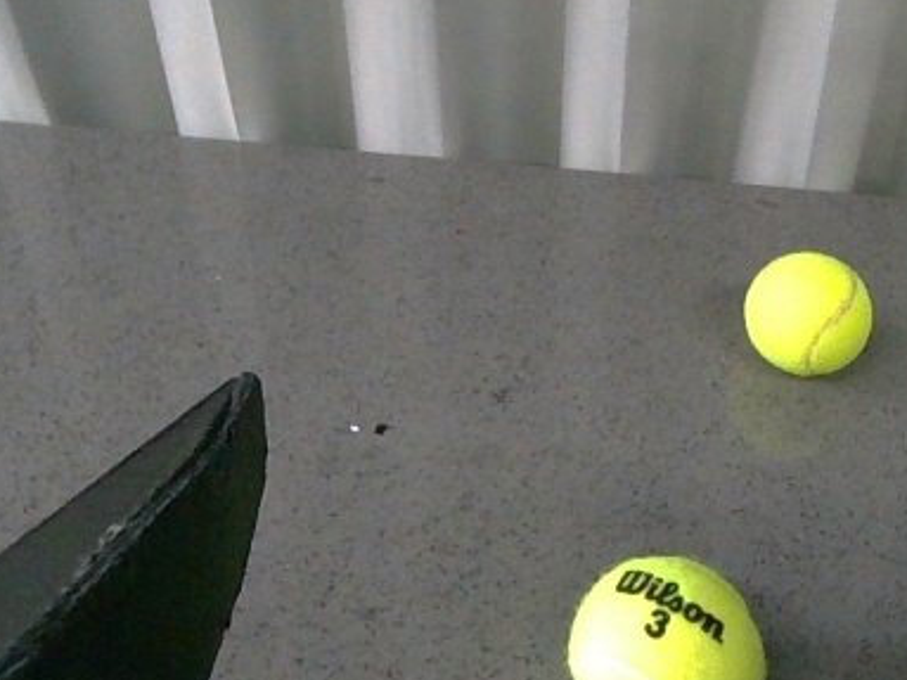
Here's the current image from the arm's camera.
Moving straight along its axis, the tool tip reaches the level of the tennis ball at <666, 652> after 11.9 centimetres.
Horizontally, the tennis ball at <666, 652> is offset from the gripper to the right.
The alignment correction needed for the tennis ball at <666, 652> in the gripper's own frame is 2.8 centimetres right and 20.9 centimetres down.
